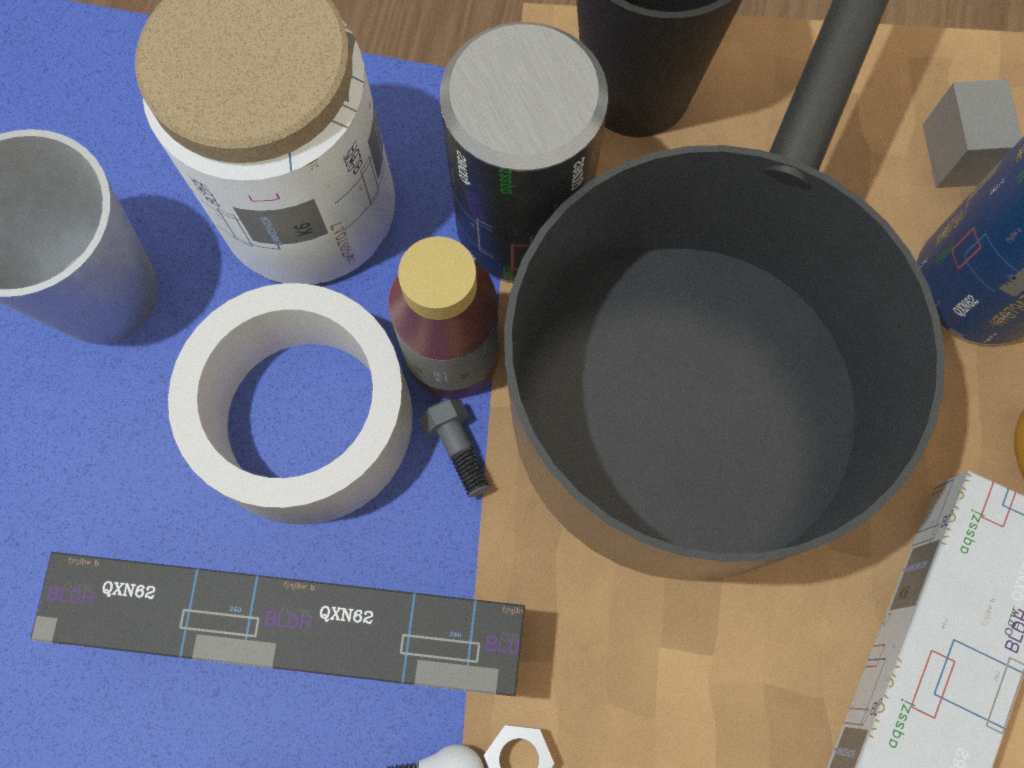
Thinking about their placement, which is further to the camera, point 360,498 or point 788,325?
point 788,325

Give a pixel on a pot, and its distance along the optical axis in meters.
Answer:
(725,345), 0.488 meters

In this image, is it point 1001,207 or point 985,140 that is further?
point 985,140

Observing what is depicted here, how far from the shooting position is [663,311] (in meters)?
0.493

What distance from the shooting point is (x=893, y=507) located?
0.469m

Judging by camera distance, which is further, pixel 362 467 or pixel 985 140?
pixel 985 140

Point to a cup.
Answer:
(59, 232)

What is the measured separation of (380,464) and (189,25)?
192mm

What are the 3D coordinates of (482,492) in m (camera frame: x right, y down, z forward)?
(-0.014, 0.050, 0.467)

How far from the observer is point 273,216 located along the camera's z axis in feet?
1.393

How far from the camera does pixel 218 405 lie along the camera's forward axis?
46.9cm

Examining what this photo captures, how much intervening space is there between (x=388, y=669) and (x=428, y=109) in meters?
0.286

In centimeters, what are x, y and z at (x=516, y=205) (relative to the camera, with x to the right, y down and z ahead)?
(0.2, -7.3, 41.7)

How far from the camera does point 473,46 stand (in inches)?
15.70

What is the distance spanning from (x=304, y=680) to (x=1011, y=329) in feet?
1.174

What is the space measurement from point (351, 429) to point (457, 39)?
0.957 meters

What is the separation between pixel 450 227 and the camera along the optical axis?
20.15 inches

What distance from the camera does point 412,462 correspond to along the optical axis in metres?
0.478

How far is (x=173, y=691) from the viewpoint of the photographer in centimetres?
44.9
